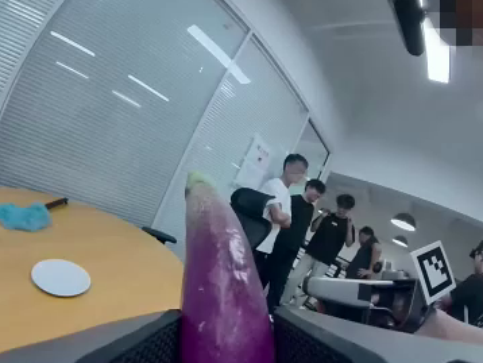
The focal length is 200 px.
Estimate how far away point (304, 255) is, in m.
2.52
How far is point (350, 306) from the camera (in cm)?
20.7
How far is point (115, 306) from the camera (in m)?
0.47
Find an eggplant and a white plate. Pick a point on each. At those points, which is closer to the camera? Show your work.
Eggplant: pixel (227, 333), depth ~ 9.4 cm
White plate: pixel (61, 278), depth ~ 43.5 cm
Compare the depths: 9.4 < 43.5
Answer: eggplant
